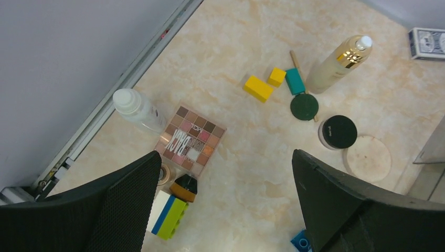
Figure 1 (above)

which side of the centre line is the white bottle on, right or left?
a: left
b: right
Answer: a: left
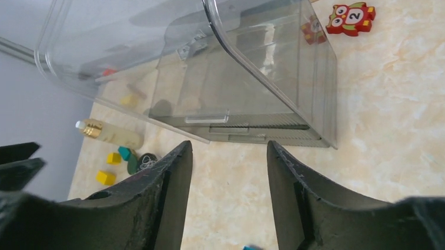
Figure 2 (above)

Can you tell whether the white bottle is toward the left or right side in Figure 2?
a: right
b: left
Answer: b: left
